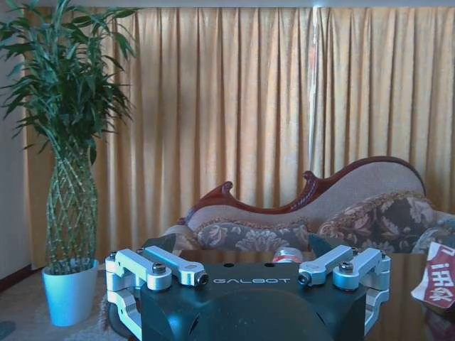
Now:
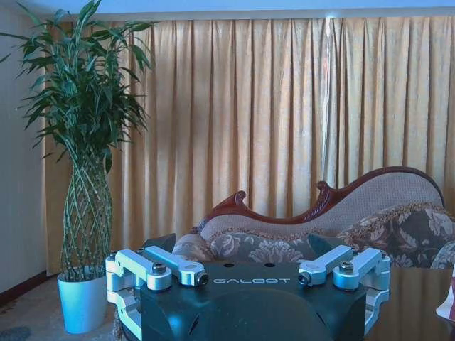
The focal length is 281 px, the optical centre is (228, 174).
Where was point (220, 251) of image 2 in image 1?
[207, 241]
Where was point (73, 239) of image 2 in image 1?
[58, 231]
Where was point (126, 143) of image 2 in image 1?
[111, 134]
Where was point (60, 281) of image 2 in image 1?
[45, 275]
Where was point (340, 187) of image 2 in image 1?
[326, 176]
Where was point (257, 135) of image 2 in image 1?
[244, 125]
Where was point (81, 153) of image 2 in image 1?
[64, 144]
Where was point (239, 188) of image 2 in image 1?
[226, 179]
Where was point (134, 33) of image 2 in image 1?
[117, 19]
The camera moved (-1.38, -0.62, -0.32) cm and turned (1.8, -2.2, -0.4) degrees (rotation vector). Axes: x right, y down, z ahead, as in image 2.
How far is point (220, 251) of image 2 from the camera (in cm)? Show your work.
Same point in image 1: (207, 241)
Lens distortion: small
Corrected for the turn = (207, 241) rotated by (-1.8, 2.2, 0.4) degrees = (217, 250)
Parallax in x = 217 - 220 = -3 px, too small to triangulate
Depth: about 163.7 cm
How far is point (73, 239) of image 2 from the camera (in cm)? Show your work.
Same point in image 1: (58, 231)
Lens distortion: small
Corrected for the turn = (58, 231) rotated by (-1.8, 2.2, 0.4) degrees = (71, 238)
Parallax in x = 71 - 73 = -2 px, too small to triangulate
Depth: about 175.7 cm
